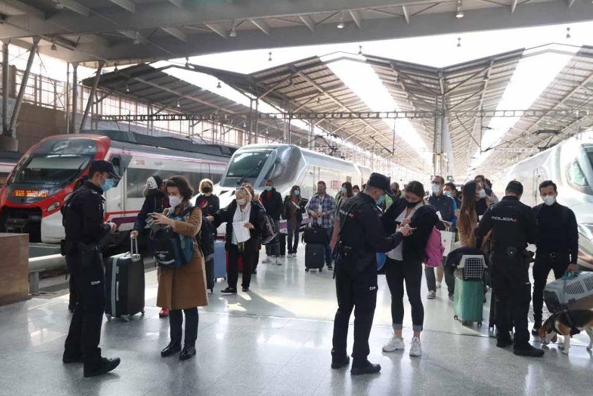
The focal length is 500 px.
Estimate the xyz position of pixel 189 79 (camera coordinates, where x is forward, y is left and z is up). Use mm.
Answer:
(24581, 5216, 5775)

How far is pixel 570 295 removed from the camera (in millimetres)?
4626

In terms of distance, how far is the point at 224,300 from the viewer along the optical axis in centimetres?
655

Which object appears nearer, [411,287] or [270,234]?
[411,287]

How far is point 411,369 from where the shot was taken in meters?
4.19

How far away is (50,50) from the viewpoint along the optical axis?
2038 centimetres

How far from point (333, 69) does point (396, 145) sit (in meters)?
25.7

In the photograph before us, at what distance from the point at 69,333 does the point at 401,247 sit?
300 cm

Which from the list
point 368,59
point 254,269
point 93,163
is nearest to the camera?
point 93,163

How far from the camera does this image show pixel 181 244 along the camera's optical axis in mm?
4200

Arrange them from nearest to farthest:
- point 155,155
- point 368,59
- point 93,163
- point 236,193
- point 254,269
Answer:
point 93,163, point 236,193, point 254,269, point 155,155, point 368,59

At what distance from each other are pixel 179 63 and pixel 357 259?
66.0 feet

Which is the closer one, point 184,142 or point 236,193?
point 236,193

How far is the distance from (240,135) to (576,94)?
2442cm

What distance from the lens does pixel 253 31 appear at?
715 inches

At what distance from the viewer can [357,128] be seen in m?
37.7

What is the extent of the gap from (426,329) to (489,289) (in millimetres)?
2458

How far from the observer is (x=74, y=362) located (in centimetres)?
427

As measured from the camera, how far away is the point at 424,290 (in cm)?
744

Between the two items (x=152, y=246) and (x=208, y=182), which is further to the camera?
(x=208, y=182)

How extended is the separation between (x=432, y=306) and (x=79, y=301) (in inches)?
164

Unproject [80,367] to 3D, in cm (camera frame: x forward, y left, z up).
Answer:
(418, 179, -140)

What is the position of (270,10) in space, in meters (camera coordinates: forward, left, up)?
(14.77, 0.76, 5.49)
